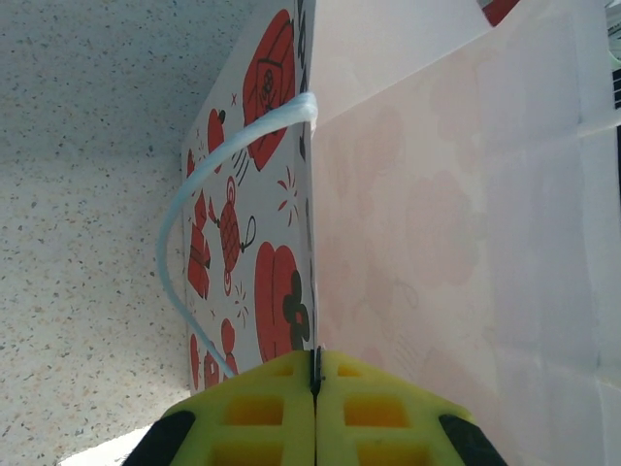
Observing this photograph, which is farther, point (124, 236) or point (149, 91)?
point (149, 91)

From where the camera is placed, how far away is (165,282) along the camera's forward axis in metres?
0.306

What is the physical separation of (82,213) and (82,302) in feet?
0.223

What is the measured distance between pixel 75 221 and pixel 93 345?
0.094m

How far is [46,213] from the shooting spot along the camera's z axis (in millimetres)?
277

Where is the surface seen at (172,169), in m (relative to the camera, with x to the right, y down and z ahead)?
(-0.119, -0.054, 0.325)

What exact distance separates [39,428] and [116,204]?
167 mm

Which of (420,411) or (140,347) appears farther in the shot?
(140,347)

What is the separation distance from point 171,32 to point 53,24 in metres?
0.090

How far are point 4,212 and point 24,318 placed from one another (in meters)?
0.077

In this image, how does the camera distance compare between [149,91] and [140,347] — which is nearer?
[140,347]

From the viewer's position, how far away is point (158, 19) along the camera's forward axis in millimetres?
334

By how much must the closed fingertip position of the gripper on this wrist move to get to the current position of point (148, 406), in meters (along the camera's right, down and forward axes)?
(-0.128, 0.102, 0.201)

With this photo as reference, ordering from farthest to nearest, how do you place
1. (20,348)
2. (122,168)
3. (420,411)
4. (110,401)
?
(122,168), (110,401), (20,348), (420,411)

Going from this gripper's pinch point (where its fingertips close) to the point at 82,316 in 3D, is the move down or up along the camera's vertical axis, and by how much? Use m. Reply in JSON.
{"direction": "down", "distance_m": 0.028}

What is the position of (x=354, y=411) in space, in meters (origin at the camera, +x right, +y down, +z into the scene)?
(0.008, 0.033, 0.069)

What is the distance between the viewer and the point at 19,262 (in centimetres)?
26.6

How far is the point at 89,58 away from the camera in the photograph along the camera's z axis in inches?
11.92

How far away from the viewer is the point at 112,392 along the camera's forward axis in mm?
283

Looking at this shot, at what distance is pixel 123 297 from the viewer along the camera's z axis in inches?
11.62

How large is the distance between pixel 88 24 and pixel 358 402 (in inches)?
14.32

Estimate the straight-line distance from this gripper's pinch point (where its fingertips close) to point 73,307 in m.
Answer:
0.257

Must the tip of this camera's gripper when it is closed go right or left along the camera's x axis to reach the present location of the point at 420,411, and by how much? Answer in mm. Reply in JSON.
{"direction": "right", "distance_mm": 17}

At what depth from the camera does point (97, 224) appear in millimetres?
292

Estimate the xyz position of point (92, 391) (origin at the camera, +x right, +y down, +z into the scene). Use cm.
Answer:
(-16.2, 11.8, 27.7)

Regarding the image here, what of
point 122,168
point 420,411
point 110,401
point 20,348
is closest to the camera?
point 420,411

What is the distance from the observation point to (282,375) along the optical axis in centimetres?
7.7
